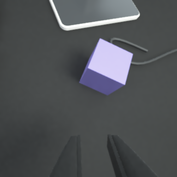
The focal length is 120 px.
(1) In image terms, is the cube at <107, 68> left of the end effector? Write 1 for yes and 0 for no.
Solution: 0
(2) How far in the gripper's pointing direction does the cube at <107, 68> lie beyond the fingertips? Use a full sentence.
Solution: Depth-wise, along the approach, the cube at <107, 68> lies in front of the fingers by 2.4 in.
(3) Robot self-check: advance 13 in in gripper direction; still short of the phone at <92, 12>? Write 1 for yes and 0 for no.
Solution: 0
